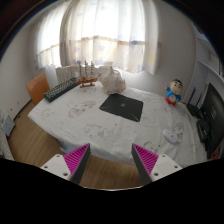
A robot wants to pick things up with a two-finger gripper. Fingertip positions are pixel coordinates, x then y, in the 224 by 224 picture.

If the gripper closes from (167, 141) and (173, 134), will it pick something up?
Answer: Yes

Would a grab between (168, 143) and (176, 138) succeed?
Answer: Yes

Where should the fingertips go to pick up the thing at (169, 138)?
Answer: [[162, 138], [171, 132]]

